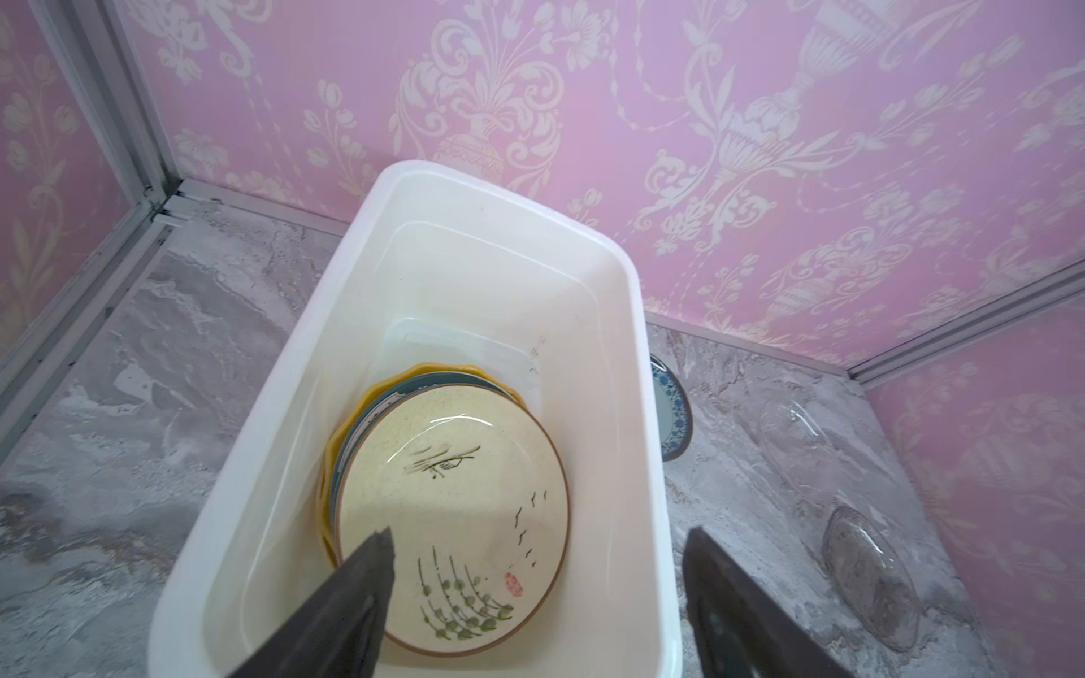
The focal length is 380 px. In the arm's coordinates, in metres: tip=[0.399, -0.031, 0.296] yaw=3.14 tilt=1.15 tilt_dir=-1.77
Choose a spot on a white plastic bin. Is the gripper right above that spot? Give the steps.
White plastic bin: pixel (642, 411)
Going straight down, the gripper lands at: (404, 602)
Offset right in the image ≈ 0.125 m
Offset up in the image ≈ 0.103 m
Image right, in the arm's axes = (cos(yaw), sin(yaw)) = (cos(3.14), sin(3.14)) = (-1.000, 0.002)
Image up, in the arm's axes = (-sin(yaw), cos(yaw)) = (-0.002, -1.000)
Move = offset right × image right + offset up × image up = 0.125 × (-1.000, 0.002) + 0.103 × (-0.002, -1.000) = (-0.125, -0.103) m
New position = tip + move = (0.399, -0.031) + (-0.125, -0.103) = (0.274, -0.134) m
Length of the move = √((-0.125)² + (-0.103)²) = 0.162 m
Lined up (within 0.02 m)? 0.162 ≥ 0.02, so no
